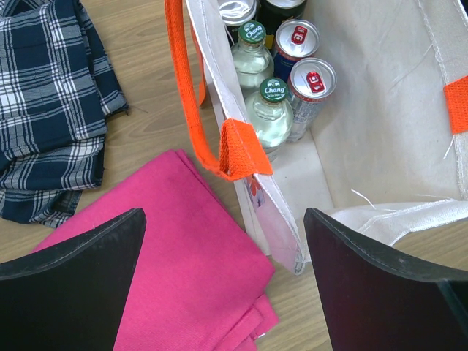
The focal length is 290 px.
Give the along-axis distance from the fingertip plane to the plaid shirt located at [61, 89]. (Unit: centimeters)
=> Estimated 27.3 centimeters.
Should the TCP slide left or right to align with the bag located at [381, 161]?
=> Right, as far as I can tell.
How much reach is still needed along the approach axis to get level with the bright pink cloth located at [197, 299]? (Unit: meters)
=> 0.032 meters along the approach axis.
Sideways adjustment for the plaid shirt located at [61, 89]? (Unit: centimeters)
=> Approximately 24.1 centimeters left.
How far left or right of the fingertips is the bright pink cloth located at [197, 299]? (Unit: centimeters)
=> Close to 4.1 centimeters left.
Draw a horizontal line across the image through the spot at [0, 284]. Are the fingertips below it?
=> No.
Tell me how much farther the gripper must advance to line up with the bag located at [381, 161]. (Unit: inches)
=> About 4.5 inches.
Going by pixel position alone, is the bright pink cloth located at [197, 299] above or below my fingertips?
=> The bright pink cloth located at [197, 299] appears below the fingertips in the image.
